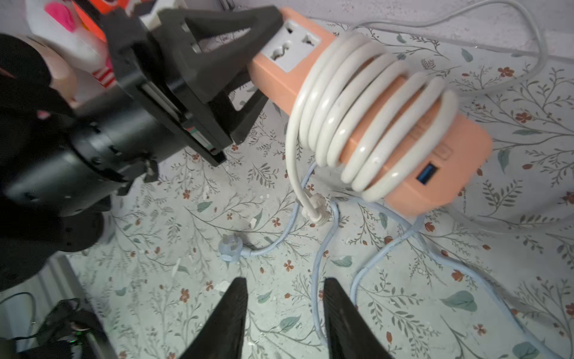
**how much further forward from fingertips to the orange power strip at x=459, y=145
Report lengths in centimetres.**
4 cm.

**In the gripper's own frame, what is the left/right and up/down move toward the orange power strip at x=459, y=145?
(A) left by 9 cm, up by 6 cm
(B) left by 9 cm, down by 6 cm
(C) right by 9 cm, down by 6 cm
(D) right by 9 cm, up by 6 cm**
D

